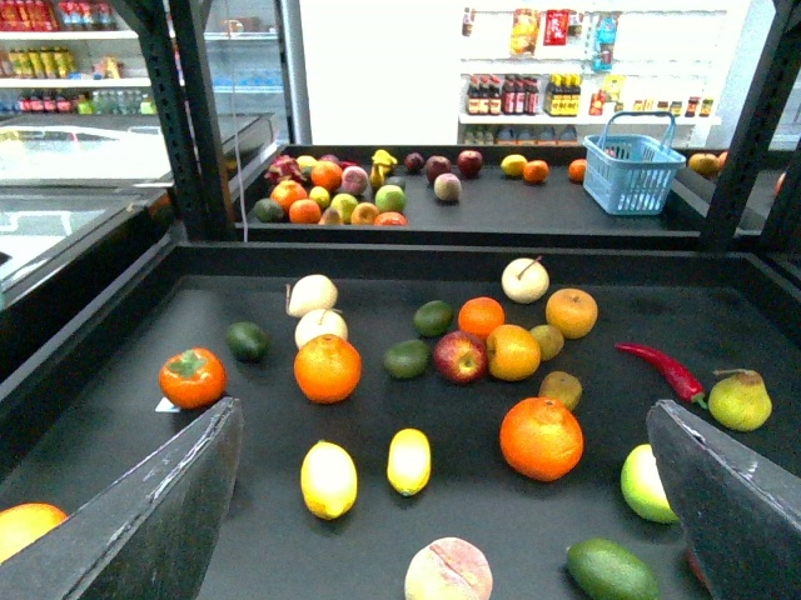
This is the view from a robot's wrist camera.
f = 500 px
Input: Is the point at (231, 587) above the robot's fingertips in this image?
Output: No
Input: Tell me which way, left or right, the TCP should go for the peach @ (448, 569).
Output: Right
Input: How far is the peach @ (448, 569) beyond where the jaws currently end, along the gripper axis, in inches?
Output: 8 in
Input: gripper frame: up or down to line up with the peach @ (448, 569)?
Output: Down
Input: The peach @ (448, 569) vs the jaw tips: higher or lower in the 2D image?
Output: Lower
